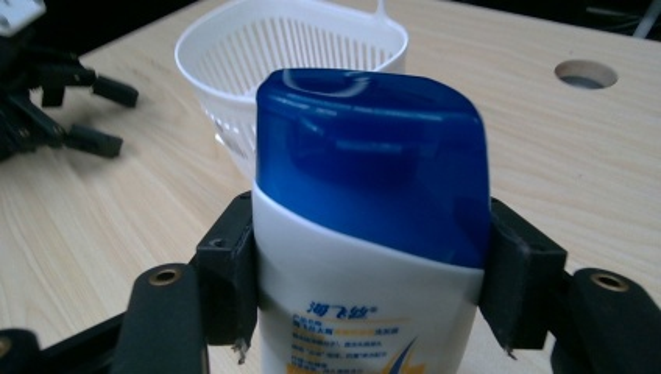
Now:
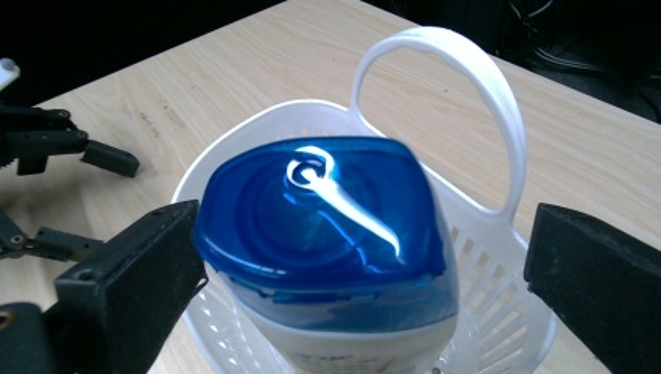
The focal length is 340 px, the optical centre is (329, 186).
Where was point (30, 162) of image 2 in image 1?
[51, 94]
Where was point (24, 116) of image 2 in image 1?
[44, 53]
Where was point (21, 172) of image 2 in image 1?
[44, 103]
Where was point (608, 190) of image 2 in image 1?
[493, 61]
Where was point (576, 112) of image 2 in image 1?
[472, 21]
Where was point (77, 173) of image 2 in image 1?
[86, 113]
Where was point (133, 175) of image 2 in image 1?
[134, 105]
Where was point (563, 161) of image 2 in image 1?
[462, 49]
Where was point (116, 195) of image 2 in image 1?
[122, 120]
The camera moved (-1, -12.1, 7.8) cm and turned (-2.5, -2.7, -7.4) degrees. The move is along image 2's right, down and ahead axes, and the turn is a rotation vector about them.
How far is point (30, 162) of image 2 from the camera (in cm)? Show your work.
Match in image 1: (51, 94)
Lens distortion: small
Corrected for the turn = (51, 94) rotated by (2.5, 2.7, 7.4) degrees = (87, 48)
Shift in y = 48 - 162 = -114 px
Pixels from centre = 48 - 186 = -138 px
Depth = (focal length · move down - pixels from centre · move ahead) / shift = (340 · (-12.1) - (-138) · 7.8) / (-114) = (-4114 - (-1076.4)) / (-114) = -3037.6 / (-114) = 26.6 cm
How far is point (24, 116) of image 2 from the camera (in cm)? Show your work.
Match in image 1: (44, 53)
Lens distortion: small
Corrected for the turn = (44, 53) rotated by (2.5, 2.7, 7.4) degrees = (85, 7)
Shift in y = 7 - 116 = -109 px
Pixels from centre = 7 - 186 = -179 px
Depth = (focal length · move down - pixels from centre · move ahead) / shift = (340 · (-12.1) - (-179) · 7.8) / (-109) = (-4114 - (-1396.2)) / (-109) = -2717.8 / (-109) = 24.9 cm
